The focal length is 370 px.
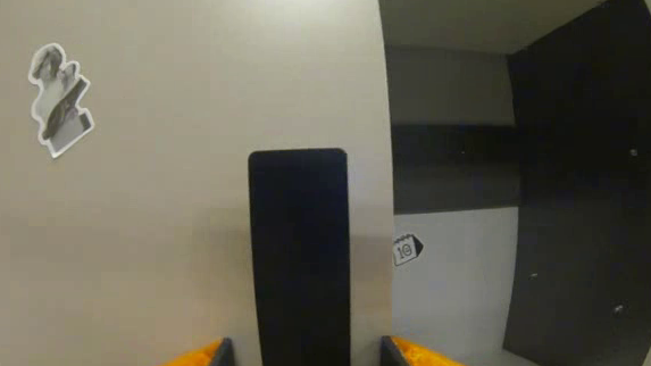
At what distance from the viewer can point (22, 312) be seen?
13.9cm

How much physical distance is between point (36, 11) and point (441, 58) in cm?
44.4

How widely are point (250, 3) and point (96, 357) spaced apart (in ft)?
0.71

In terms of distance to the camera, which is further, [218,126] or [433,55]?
[433,55]

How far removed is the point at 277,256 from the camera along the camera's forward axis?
139 mm

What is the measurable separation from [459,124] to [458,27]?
141 mm

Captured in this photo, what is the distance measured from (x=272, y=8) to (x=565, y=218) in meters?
0.37

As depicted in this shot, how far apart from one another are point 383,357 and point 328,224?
0.236 ft

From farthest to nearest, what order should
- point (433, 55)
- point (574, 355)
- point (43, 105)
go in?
point (433, 55)
point (574, 355)
point (43, 105)

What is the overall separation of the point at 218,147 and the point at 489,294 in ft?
1.48

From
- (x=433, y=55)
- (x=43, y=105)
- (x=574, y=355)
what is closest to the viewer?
(x=43, y=105)

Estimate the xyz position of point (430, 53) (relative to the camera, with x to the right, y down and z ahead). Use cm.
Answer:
(13.8, -19.2, 43.7)

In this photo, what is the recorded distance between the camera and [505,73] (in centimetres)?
43.7

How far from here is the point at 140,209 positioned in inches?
5.71

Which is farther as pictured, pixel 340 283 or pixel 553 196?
pixel 553 196

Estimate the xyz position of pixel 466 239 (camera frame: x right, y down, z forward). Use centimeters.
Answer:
(18.5, 8.3, 44.7)

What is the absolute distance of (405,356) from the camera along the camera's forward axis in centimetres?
12.3

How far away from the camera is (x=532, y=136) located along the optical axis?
0.40 meters

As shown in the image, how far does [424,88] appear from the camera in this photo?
1.439 ft

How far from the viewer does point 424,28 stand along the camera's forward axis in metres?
0.37

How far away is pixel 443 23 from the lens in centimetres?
35.4

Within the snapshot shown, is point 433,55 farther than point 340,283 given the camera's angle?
Yes

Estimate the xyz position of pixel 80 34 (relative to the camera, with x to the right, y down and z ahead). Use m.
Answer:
(-0.125, -0.087, 0.141)
